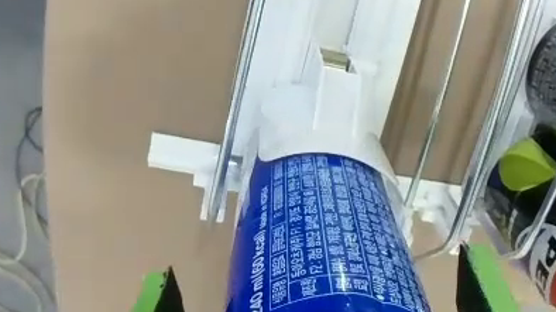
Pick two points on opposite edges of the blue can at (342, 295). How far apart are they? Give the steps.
Real size ≈ 4.7 cm
Edges: (227, 295), (425, 295)
Size in the image = 425 - 227 = 198 px
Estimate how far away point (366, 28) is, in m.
0.210
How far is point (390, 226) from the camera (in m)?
0.132
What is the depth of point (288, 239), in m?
0.121
